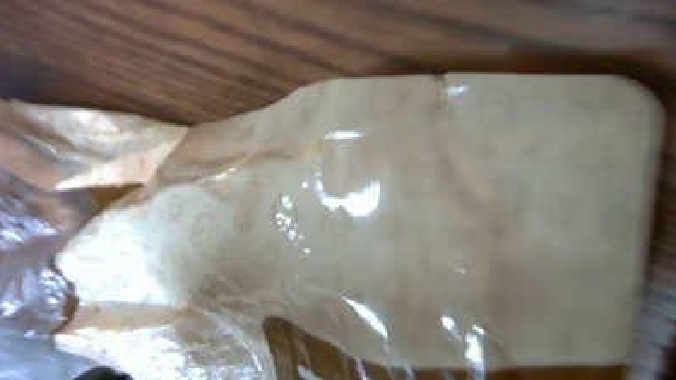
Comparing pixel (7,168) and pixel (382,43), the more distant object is pixel (7,168).
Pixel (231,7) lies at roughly 11.7 cm from the camera.
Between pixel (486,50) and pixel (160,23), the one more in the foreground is pixel (486,50).
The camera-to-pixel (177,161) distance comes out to 10.5 cm.
